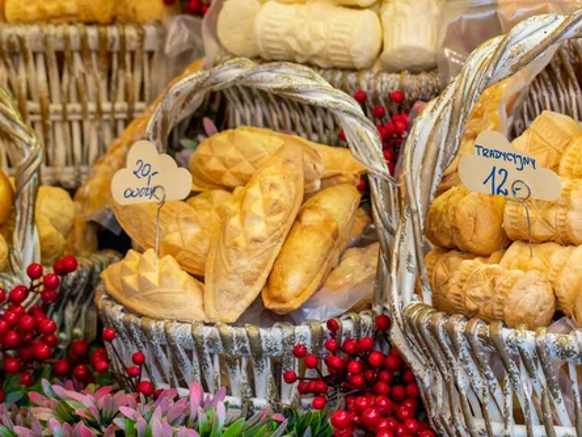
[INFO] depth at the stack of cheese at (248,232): 4.6 feet
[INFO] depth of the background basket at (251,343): 4.5 feet
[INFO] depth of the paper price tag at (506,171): 4.2 feet
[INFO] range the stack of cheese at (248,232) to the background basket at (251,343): 0.4 feet
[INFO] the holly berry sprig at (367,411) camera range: 4.3 feet
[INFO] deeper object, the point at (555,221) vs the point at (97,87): the point at (97,87)
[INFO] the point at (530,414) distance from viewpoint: 4.1 feet
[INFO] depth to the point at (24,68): 6.0 feet
